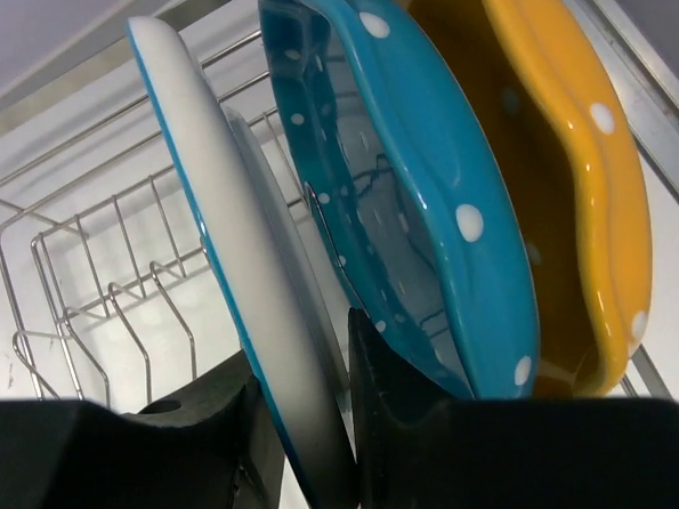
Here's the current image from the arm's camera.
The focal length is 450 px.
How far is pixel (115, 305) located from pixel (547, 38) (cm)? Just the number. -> 31.7
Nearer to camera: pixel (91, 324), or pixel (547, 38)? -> pixel (547, 38)
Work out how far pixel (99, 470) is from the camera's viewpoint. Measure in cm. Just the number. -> 3.8
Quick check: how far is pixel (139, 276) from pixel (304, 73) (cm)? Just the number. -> 19.8
